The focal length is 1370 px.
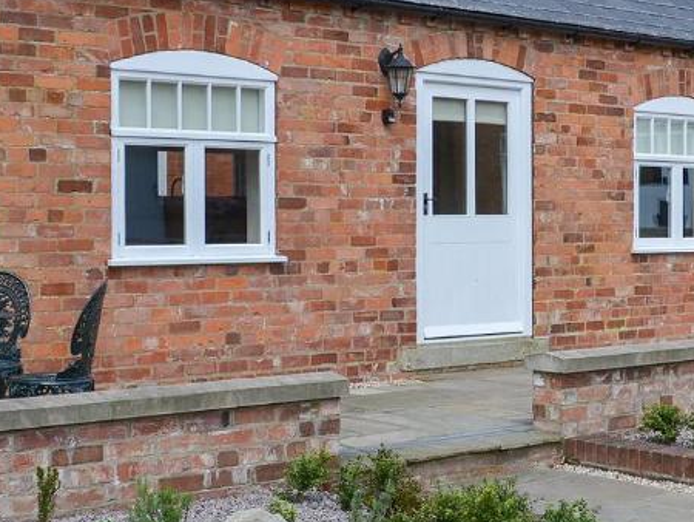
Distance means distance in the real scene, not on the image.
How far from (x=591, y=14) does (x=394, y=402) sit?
4884 mm

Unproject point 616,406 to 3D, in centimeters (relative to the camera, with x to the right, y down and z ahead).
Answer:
(172, 93, 864)

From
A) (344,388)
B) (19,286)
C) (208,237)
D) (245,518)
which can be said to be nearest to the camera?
(245,518)

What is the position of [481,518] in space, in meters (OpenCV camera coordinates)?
(0.54, 1.03, 5.49)

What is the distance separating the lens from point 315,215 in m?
11.3

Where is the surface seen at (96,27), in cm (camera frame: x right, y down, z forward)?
(-180, -169, 1017)

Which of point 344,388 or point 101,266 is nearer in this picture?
point 344,388

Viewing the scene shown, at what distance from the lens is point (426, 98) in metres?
11.9

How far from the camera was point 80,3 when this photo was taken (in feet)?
33.1

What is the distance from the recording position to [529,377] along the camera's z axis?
11.4 m

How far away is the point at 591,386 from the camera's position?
28.0 feet

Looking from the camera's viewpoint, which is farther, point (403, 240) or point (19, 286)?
point (403, 240)

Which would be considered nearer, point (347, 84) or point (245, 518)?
point (245, 518)

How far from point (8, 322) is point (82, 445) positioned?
220cm

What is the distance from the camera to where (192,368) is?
10.6 meters

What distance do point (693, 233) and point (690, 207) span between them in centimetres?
29

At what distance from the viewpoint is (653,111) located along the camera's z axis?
13.6 m

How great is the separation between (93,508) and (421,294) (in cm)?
576

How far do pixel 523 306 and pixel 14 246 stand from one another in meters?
4.89

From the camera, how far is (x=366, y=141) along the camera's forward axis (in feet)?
37.9

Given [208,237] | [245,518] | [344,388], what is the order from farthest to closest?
[208,237]
[344,388]
[245,518]

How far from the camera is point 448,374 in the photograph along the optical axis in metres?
11.8

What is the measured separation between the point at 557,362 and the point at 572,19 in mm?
5264
